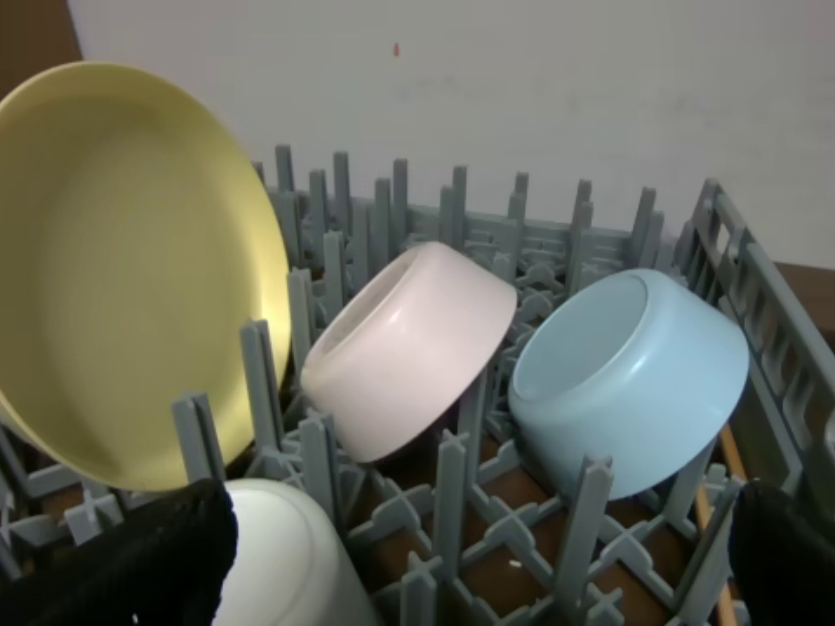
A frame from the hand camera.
Would you say the light blue bowl at (628, 381) is wider than 3 inches?
[1] Yes [2] No
Answer: 1
